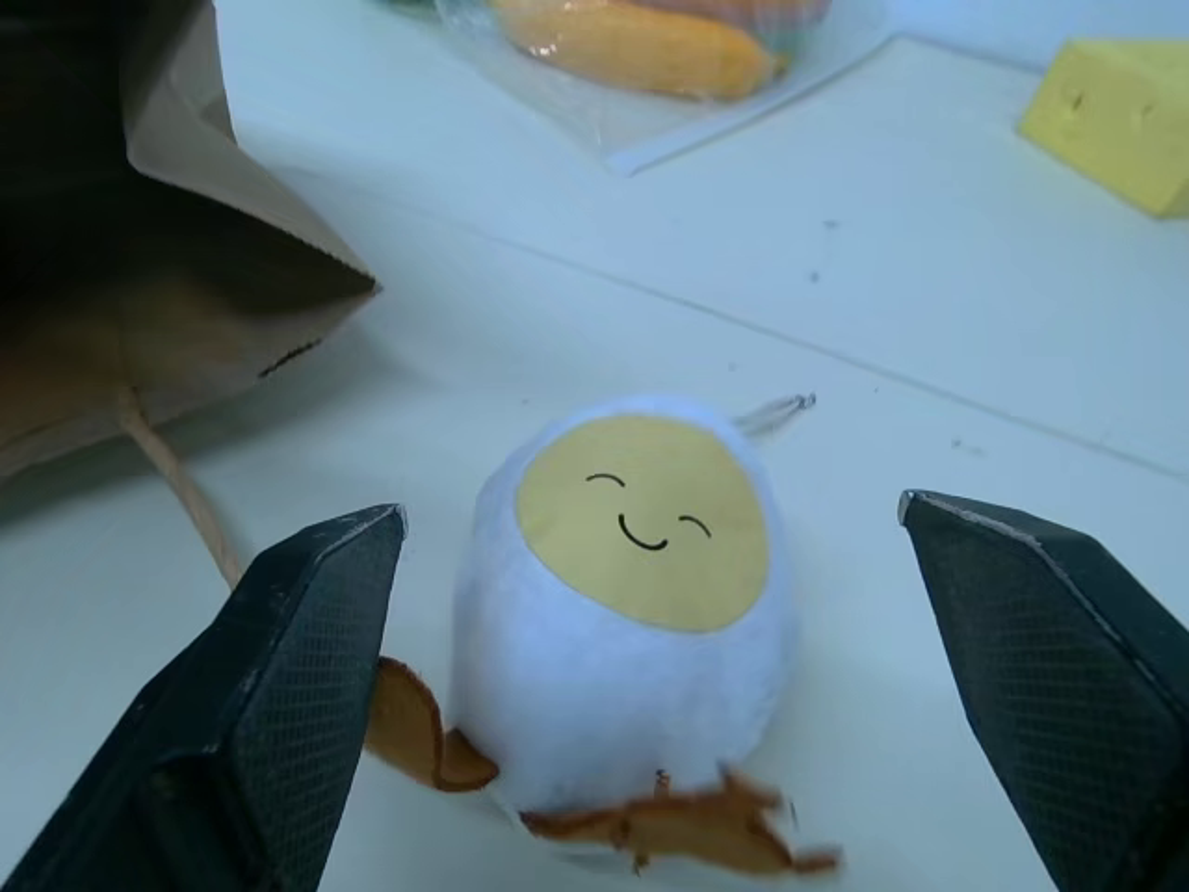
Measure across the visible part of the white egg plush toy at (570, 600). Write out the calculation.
Actual size ≈ 7.5 cm
Edge pixels: (543, 432), (610, 849)
Size in pixels = sqrt((610 - 543)^2 + (849 - 432)^2) = 422 px
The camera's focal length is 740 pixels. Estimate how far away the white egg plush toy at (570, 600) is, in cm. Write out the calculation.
Depth = focal length * actual size / size in pixels = 740 * 7.5 / 422 = 13.2 cm
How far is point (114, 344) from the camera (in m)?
0.184
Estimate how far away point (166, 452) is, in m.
0.169
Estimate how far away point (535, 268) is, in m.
0.262
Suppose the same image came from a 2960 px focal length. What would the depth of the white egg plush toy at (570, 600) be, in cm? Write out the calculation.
Depth = focal length * actual size / size in pixels = 2960 * 7.5 / 422 = 52.6 cm
